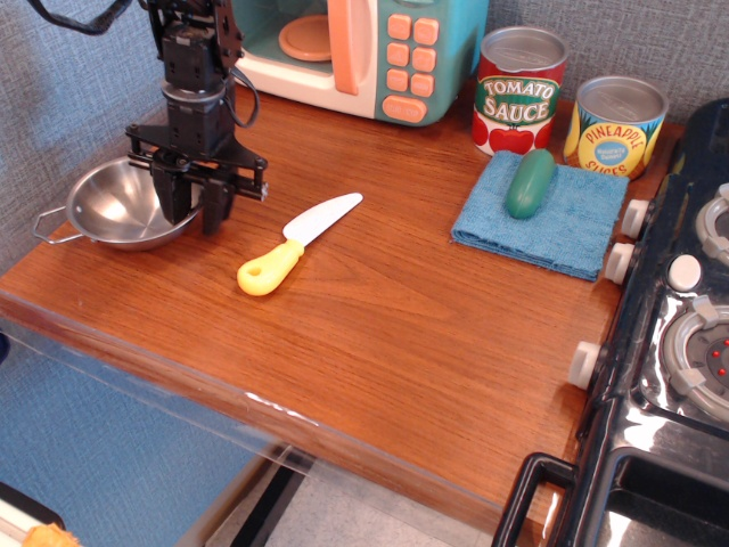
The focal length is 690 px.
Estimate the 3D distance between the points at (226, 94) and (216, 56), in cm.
3.7
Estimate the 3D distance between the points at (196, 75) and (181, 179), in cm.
8.6
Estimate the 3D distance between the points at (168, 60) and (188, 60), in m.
0.01
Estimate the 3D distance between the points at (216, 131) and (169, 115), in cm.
3.3
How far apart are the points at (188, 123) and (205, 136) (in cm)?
1.3
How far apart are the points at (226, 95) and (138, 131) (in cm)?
6.8
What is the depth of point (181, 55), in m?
0.42
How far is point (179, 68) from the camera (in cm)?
42.4
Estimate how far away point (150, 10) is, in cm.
40.4
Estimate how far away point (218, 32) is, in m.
0.41
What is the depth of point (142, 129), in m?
0.48
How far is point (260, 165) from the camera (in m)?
0.46
